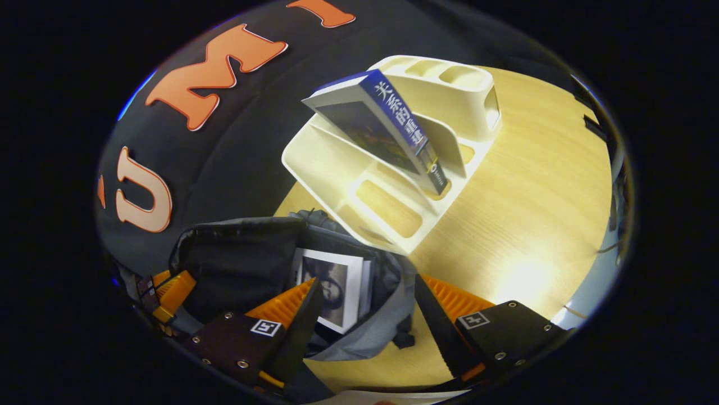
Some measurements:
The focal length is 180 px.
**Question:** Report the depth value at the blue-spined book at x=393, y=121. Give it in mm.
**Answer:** 157 mm.

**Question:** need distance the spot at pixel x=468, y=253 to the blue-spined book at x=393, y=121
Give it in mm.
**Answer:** 225 mm.

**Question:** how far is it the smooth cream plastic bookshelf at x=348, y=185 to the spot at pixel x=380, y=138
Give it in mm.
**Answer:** 197 mm.

